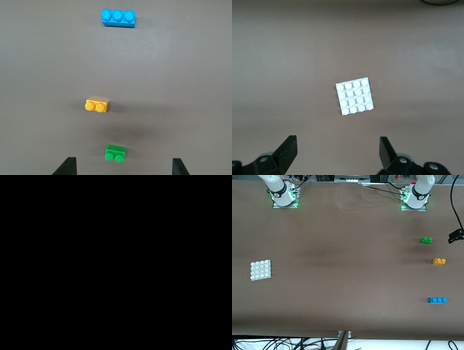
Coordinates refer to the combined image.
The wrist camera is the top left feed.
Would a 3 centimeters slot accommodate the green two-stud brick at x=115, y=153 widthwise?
No
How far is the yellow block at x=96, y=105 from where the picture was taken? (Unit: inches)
19.1
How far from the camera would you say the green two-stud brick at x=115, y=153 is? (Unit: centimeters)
52.6
